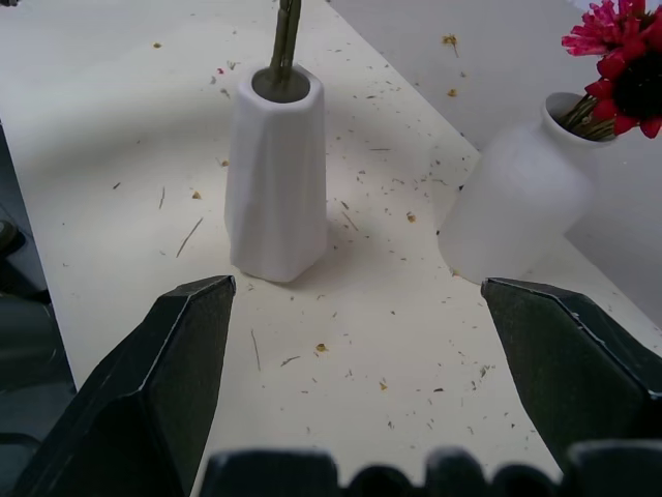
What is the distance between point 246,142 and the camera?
21.4cm

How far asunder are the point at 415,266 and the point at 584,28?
0.193m

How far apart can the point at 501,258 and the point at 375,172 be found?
0.486 feet

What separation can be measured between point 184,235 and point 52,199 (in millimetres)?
108

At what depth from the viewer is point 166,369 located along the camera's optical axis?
0.211 feet

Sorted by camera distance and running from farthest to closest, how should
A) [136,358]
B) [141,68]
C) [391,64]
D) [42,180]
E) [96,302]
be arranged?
[391,64] → [141,68] → [42,180] → [96,302] → [136,358]

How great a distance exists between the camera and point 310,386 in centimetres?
27.0

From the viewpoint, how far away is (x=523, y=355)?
0.087 meters

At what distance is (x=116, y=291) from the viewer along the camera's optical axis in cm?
28.3

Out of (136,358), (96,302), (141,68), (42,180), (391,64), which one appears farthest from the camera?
(391,64)

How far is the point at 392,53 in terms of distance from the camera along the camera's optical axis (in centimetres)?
51.4

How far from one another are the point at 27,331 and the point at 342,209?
14.86 inches

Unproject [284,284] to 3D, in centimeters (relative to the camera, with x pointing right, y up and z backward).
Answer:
(-3.1, -2.8, -30.9)

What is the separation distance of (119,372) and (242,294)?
23.9 cm

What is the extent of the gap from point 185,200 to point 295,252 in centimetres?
11.8

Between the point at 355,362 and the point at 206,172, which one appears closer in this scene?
the point at 355,362

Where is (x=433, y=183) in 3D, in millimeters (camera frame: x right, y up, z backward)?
(105, 62, -396)

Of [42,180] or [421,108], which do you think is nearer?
[42,180]

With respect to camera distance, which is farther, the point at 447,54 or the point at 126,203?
the point at 447,54

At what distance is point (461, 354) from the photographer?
0.300 meters

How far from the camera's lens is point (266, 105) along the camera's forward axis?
0.642ft

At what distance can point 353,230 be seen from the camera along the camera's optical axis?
0.347m

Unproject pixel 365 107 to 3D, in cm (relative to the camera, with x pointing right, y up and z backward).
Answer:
(4.4, 15.3, -44.5)
